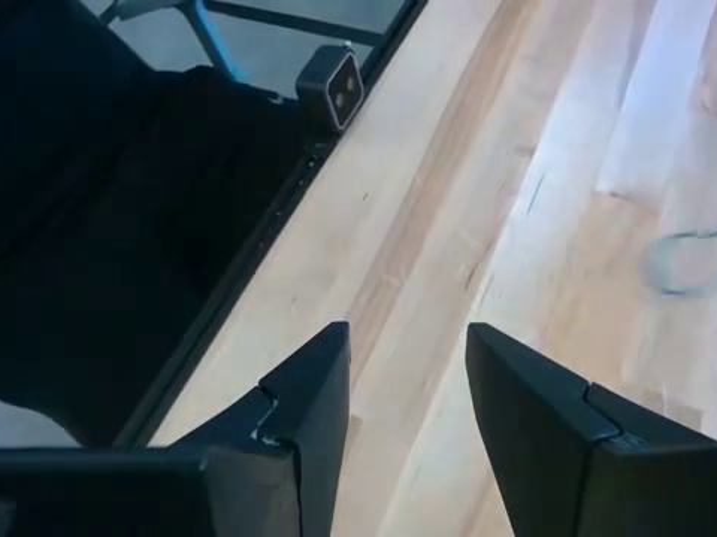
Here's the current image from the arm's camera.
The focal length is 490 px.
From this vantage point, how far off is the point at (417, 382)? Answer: 27.9 cm
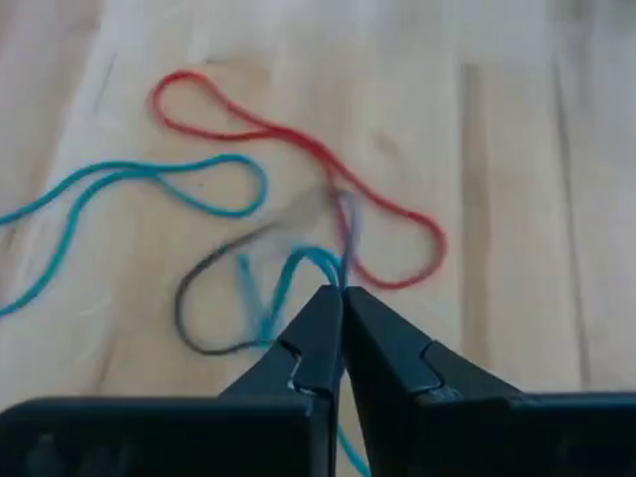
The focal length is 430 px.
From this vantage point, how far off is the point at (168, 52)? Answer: 20.5 cm
